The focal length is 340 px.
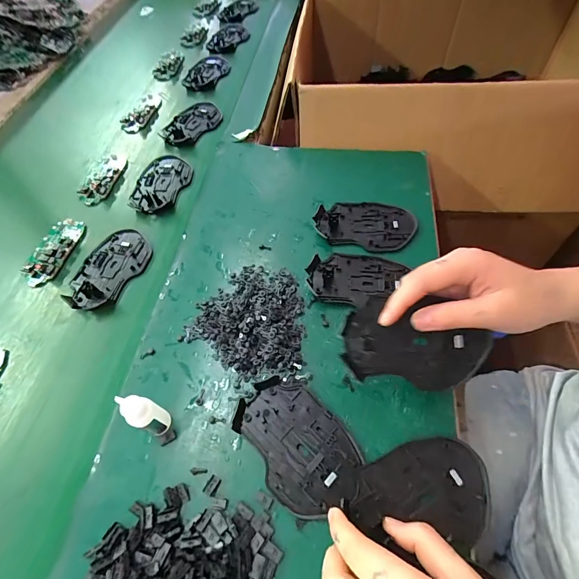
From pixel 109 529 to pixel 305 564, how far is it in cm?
15.0

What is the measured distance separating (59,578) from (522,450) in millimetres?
417

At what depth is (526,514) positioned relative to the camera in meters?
0.325

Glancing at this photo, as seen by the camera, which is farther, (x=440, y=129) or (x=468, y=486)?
(x=440, y=129)

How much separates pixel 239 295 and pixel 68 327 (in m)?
0.185

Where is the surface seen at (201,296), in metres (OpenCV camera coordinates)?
(-0.095, 0.008, 0.369)

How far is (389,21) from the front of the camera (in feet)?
2.548

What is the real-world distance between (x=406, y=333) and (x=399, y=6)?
76.7 cm

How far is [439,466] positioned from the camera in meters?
0.270

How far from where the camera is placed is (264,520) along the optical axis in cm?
25.9

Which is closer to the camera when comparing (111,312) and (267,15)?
(111,312)

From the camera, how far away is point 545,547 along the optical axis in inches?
12.14

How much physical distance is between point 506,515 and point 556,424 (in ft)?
0.338

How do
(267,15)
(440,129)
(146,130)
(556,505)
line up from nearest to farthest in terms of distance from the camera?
1. (556,505)
2. (440,129)
3. (146,130)
4. (267,15)

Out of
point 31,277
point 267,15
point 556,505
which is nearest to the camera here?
point 556,505

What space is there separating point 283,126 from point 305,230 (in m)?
0.268

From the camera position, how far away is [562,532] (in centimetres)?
28.0

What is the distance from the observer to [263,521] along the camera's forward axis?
0.259m

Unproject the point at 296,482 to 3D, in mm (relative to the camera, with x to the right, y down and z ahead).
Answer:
(6, 151, 270)

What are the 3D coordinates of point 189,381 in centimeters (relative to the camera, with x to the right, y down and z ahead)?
(-9.3, 8.6, 32.1)

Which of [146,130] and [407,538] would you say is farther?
[146,130]

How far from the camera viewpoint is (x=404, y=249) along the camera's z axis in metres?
0.394

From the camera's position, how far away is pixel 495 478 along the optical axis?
34.6cm
